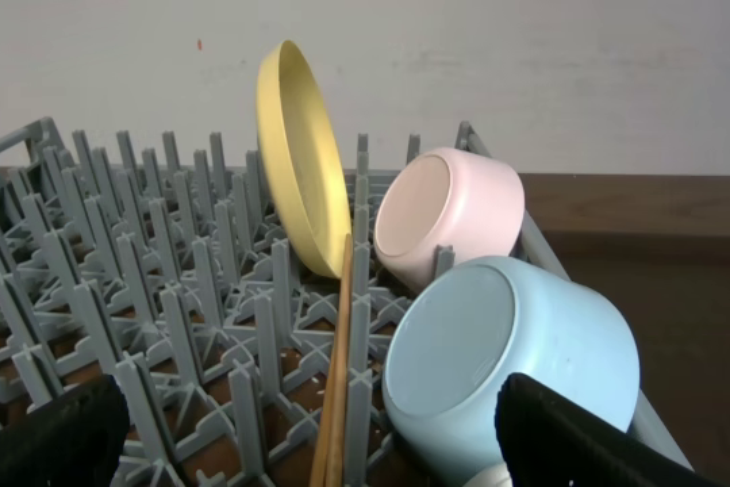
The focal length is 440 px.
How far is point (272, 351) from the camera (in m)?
0.260
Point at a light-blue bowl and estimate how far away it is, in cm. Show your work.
Location: (500, 319)
Edges: (385, 399), (623, 319)
Size in the image = sqrt((623 - 385)^2 + (399 - 319)^2) = 251 px
Real size: about 10.8 cm
Distance from the camera = focal length * real size / size in the image = 440 * 10.8 / 251 = 18.9 cm
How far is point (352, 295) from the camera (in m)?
0.294
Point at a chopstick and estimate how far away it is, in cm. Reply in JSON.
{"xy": [333, 421], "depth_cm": 21.7}
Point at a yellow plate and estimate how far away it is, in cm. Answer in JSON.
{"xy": [315, 163], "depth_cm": 39.7}
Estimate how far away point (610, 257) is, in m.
0.420
